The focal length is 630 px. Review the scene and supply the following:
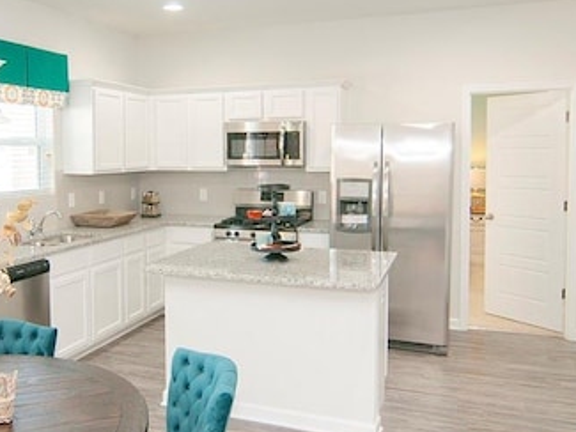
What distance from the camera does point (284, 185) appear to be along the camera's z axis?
19.9 feet

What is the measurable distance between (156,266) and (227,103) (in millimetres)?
2655

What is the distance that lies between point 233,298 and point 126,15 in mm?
3068

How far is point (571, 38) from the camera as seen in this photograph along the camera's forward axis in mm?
5492

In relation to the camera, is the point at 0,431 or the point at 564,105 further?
the point at 564,105

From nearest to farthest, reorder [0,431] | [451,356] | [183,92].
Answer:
[0,431], [451,356], [183,92]

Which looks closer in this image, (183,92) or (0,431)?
(0,431)

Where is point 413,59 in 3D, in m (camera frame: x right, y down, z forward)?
(1.11, -1.42, 5.82)

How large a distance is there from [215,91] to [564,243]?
336 centimetres

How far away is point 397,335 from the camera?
5.25 metres

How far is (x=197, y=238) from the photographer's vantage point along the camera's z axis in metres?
5.88

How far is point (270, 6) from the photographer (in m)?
5.25

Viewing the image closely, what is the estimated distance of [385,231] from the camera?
5.22m

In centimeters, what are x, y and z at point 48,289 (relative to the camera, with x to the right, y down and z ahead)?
(-165, 51, 415)

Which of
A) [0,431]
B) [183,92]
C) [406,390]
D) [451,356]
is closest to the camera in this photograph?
[0,431]

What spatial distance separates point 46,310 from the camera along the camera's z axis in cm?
413

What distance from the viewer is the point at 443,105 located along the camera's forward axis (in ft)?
19.0

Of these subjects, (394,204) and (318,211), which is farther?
(318,211)

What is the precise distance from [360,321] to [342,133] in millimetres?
2138

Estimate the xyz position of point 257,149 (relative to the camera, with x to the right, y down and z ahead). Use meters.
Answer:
(-0.29, -0.62, 5.84)

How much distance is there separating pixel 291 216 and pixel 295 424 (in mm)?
2150

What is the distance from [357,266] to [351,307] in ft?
1.06

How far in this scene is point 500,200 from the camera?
246 inches
